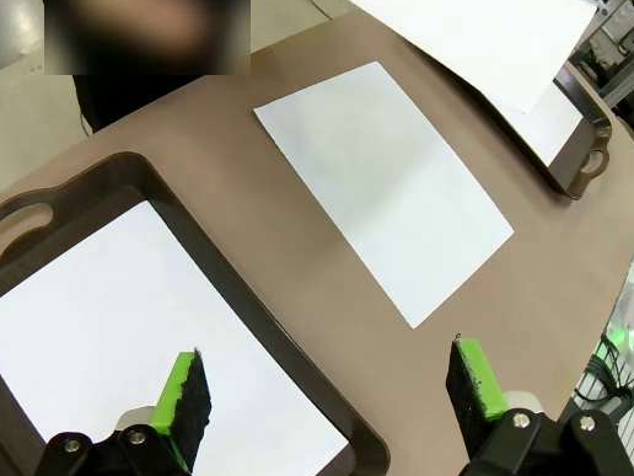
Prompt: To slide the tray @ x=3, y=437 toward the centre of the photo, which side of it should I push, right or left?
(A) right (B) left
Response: B

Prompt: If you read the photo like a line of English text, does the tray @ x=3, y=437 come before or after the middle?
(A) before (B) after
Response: A

